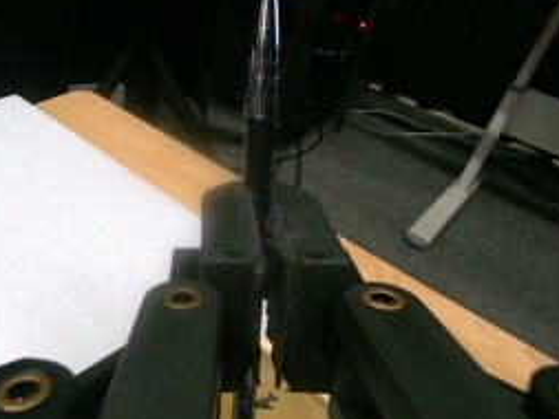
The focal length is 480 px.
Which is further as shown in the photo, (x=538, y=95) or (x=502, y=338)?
(x=538, y=95)

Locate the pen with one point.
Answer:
(261, 60)

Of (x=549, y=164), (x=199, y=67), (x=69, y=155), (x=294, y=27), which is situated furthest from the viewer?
(x=549, y=164)

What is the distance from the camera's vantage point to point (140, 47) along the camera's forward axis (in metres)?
1.450

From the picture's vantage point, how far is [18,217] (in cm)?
37.0

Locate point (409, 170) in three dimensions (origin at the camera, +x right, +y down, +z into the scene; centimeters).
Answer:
(45.2, -13.8, 178.5)

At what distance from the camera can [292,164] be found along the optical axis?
1.689 metres

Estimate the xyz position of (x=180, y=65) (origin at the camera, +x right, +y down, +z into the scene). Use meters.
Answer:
(-0.329, -0.479, 1.551)

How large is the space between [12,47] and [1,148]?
850mm

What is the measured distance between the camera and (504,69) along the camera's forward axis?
1871 millimetres

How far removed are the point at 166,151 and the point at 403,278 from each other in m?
0.273

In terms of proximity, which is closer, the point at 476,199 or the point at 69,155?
the point at 69,155

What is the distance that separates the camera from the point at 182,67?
1.551 meters

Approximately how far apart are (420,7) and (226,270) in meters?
2.047

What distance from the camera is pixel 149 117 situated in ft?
5.310

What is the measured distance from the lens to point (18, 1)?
1065 millimetres

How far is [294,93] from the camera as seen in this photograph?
156.2cm

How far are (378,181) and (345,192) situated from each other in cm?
15.3
